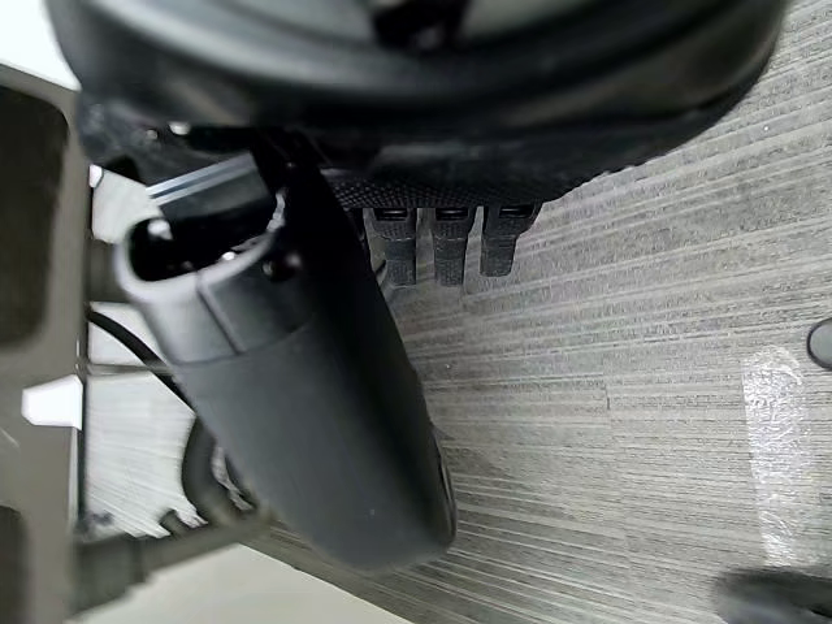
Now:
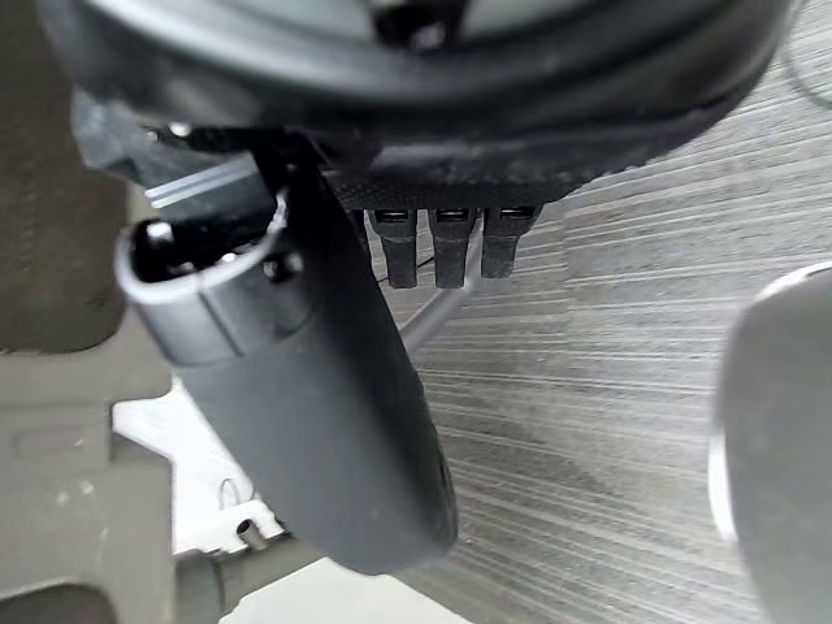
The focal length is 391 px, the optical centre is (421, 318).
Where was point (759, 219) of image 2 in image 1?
[587, 237]
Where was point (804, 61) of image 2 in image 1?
hidden
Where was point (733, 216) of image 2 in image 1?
[570, 236]
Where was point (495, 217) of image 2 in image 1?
on the gripper
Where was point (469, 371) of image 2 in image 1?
hidden
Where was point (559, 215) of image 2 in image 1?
hidden
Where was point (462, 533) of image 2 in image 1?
hidden
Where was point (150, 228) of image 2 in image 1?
on the gripper
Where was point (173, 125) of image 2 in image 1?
on the gripper
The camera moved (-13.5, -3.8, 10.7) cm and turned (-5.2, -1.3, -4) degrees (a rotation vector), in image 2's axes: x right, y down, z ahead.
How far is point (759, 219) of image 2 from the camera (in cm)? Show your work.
Same point in image 1: (587, 237)
Lens distortion: small
With the camera's turn undone = (587, 237) rotated by (5.2, 1.3, 4) degrees = (608, 211)
Disparity in x = 608 − 759 = -151 px
Pixels from centre = 608 − 421 = 187 px
Depth = (focal length × move right − pixels from centre × move ahead) / disparity = (391 × (-13.5) − 187 × 10.7) / (-151) = (-5278.5 − 2000.9) / (-151) = -7279.4 / (-151) = 48.2 cm
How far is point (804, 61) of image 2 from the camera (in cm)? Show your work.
Same point in image 1: hidden, so can't triangulate
Depth ≈ 44.7 cm
